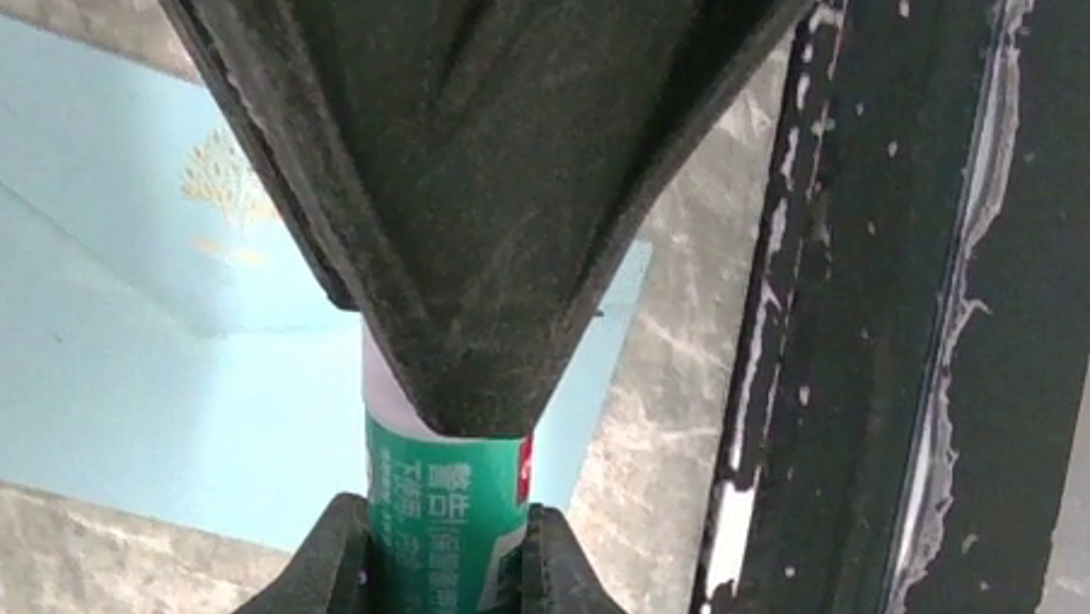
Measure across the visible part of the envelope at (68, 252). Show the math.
Physical size ≈ 10.9 cm
Opposite edges: (11, 481), (118, 59)
Apparent size = √((118 − 11)² + (481 − 59)²) = 435 px
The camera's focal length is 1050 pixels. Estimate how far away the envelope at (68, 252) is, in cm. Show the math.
Depth = focal length × physical size ÷ apparent size = 1050 × 10.9 ÷ 435 = 26.3 cm
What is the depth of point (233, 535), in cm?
27.8
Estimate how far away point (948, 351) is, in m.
0.32
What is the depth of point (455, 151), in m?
0.08
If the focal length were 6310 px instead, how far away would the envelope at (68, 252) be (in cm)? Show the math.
Depth = focal length × physical size ÷ apparent size = 6310 × 10.9 ÷ 435 = 158.1 cm
